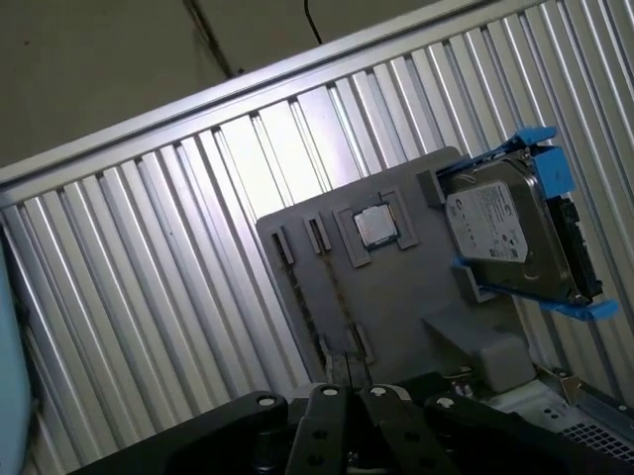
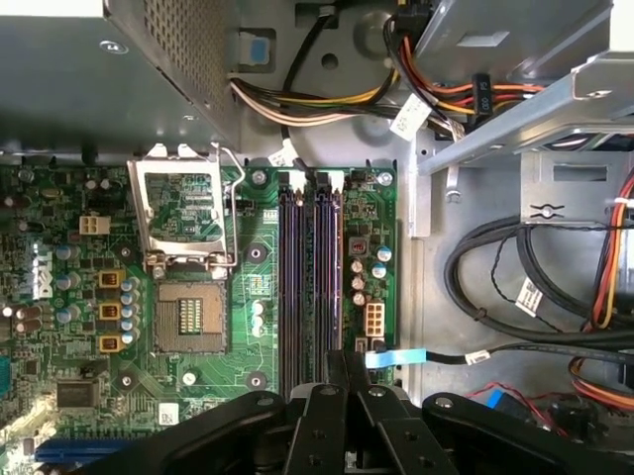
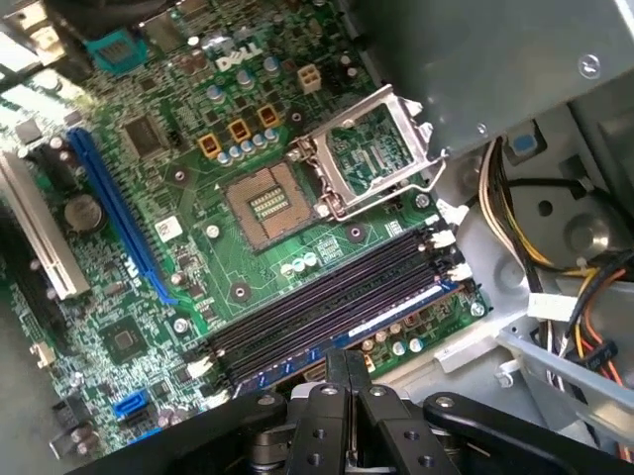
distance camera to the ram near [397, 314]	19.6 centimetres.
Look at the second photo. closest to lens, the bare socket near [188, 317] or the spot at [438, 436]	The spot at [438, 436].
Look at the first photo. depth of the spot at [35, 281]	37.0 centimetres.
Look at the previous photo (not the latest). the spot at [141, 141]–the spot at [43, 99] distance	6.3 centimetres.
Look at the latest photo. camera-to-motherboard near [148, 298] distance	22.4 centimetres.
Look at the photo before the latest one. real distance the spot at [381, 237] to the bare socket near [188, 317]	12.0 centimetres.
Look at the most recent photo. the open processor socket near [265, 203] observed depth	22.5 centimetres.
